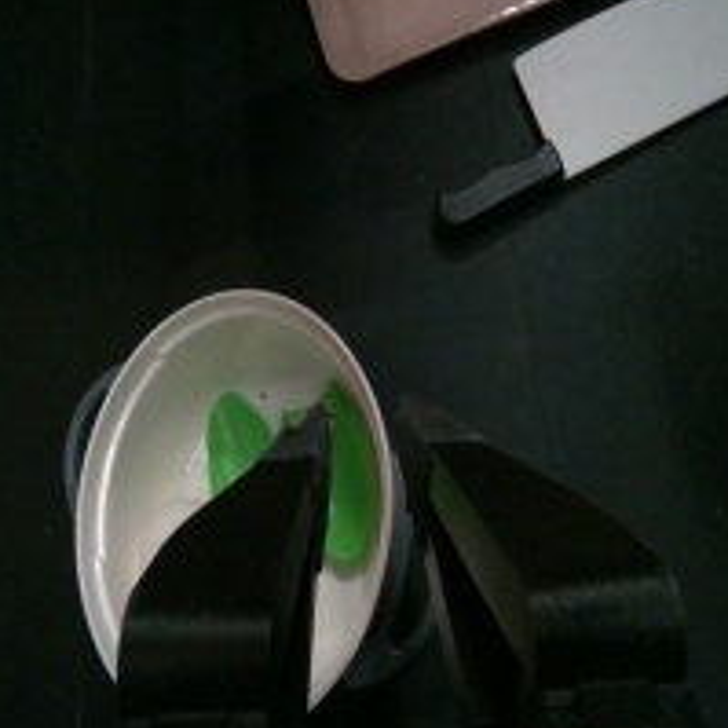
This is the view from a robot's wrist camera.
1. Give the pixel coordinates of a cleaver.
(620, 85)
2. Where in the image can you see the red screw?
Not found.
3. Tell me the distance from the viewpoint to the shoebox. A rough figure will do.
Not found.
